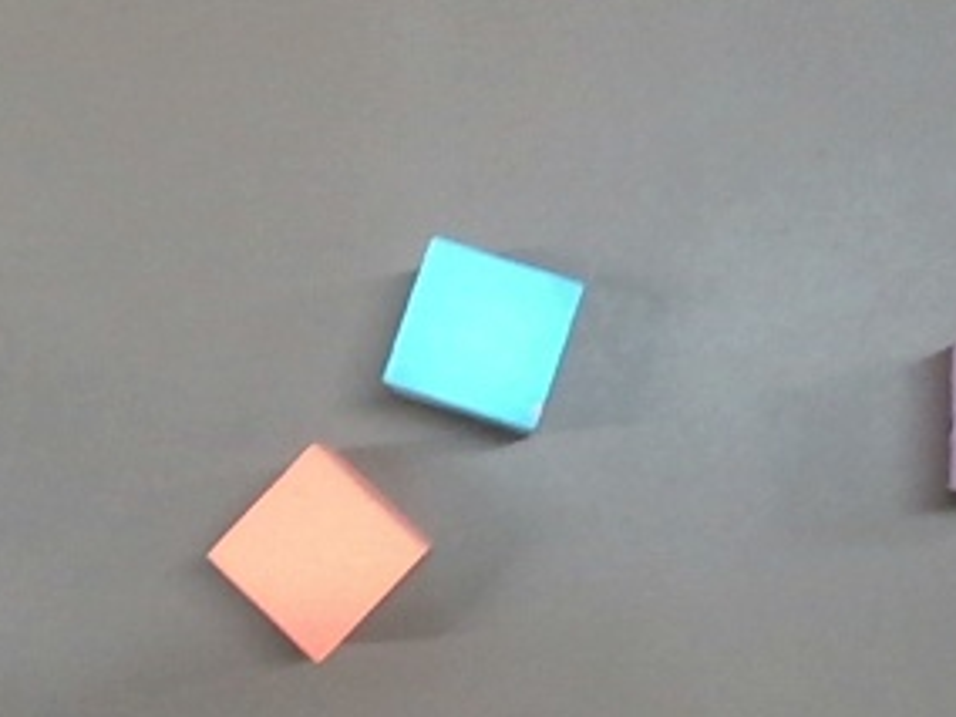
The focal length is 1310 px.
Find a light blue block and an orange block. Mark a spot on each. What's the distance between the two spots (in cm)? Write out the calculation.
Light blue block: pixel (486, 331), depth ≈ 49.6 cm
Orange block: pixel (321, 550), depth ≈ 49.3 cm
Difference in the image plane ≈ 10.4 cm
Depth difference = 49.6 − 49.3 = 0.3 cm
Straight-line distance = √(difference in the image plane² + depth difference²) = √(10.4² + 0.3²) = 10.4 cm
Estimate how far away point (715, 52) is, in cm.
55.1
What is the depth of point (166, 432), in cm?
55.8
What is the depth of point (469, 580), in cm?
55.3
